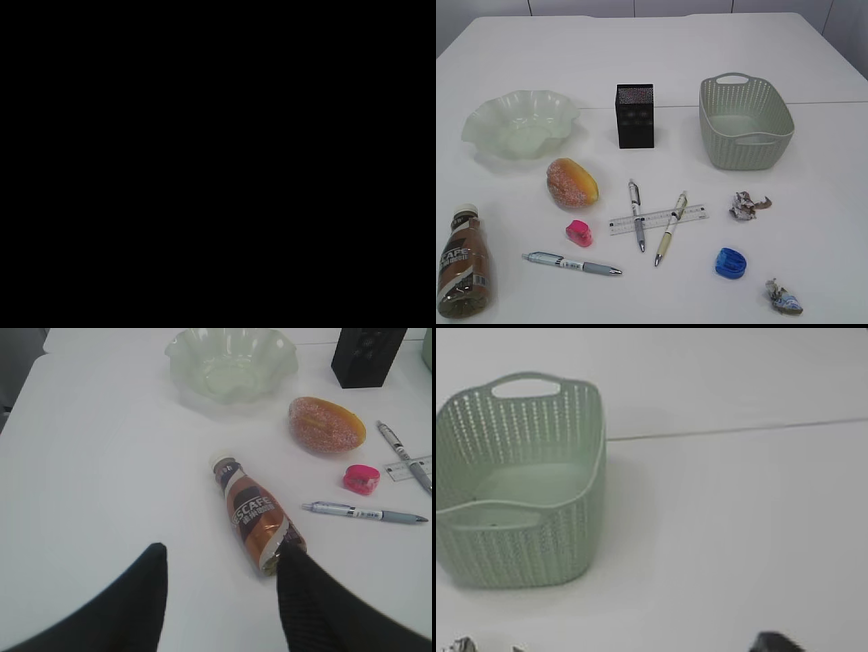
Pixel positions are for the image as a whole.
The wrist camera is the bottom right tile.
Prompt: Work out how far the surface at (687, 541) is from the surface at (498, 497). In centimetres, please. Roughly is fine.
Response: ~19 cm

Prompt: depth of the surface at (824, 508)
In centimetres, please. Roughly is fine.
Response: 61 cm, roughly.

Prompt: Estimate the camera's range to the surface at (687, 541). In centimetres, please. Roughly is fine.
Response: Depth: 58 cm.

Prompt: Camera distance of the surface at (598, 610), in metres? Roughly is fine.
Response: It's about 0.52 m away.

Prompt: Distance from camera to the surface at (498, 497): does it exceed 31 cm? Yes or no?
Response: yes

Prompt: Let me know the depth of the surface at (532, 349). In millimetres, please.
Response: 918 mm or so.

